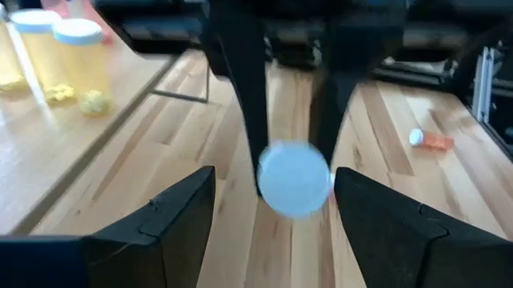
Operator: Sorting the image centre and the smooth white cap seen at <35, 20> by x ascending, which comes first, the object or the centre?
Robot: the object
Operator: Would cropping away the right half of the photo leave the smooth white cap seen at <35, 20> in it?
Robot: yes
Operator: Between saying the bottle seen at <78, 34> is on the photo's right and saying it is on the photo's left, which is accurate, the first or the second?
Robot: the second
